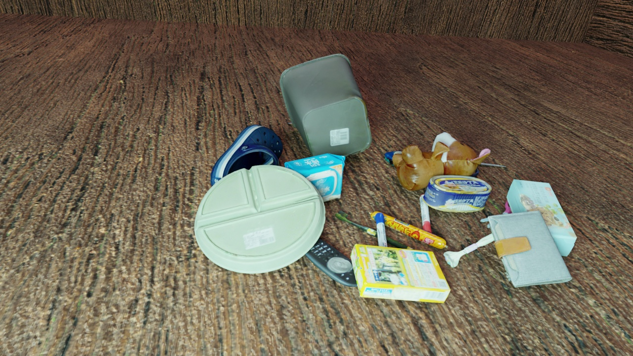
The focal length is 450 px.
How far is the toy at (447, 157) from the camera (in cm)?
101.1
